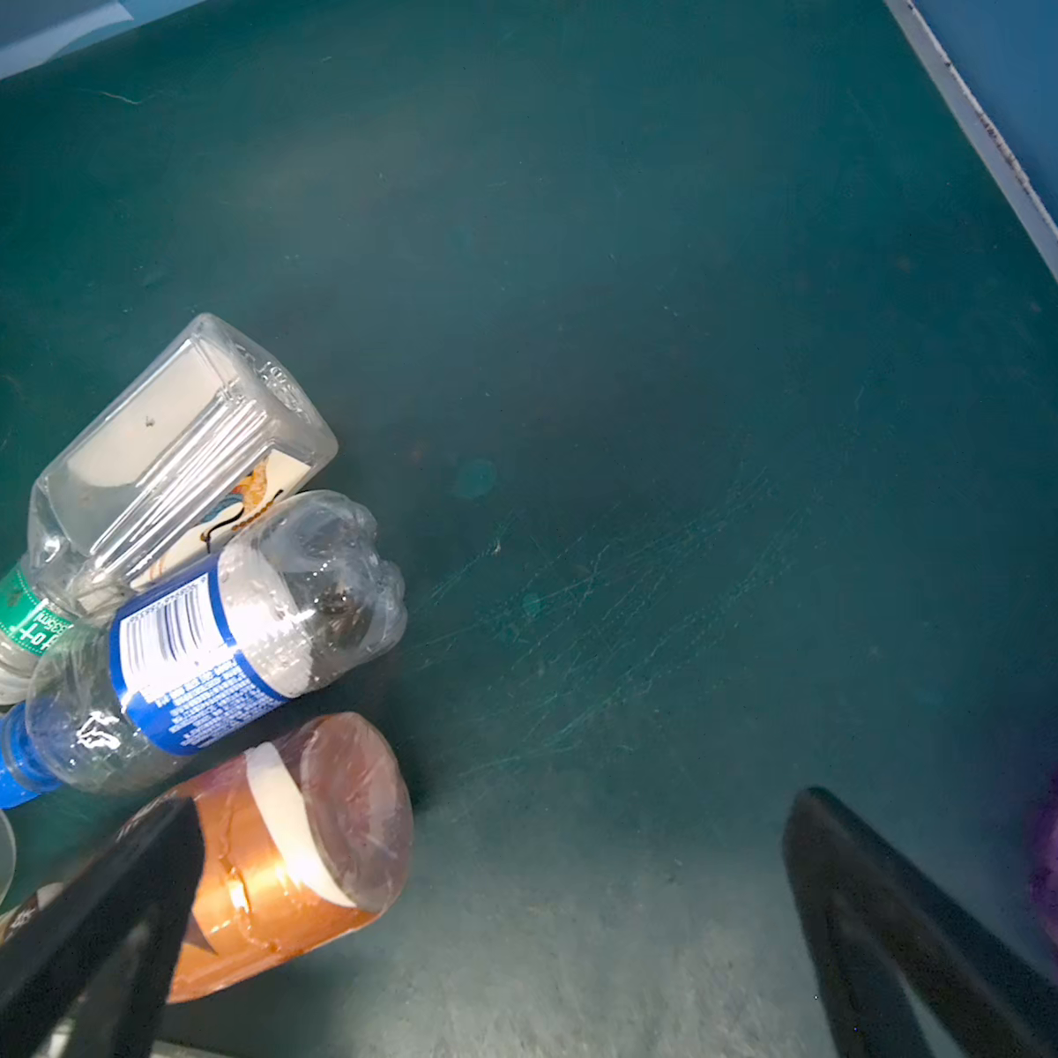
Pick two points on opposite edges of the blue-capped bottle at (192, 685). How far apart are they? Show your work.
True span ≈ 5.2 cm
Opposite edges: (140, 595), (221, 736)
Apparent span = sqrt((221 - 140)^2 + (736 - 595)^2) = 163 px
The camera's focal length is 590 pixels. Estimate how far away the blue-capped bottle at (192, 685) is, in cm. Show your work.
Distance = focal length * true span / apparent span = 590 * 5.2 / 163 = 18.8 cm
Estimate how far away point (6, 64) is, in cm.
36.0
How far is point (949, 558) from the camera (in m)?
0.208
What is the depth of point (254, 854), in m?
0.162
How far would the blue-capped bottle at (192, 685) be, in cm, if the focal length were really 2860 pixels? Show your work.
Distance = focal length * true span / apparent span = 2860 * 5.2 / 163 = 91.2 cm
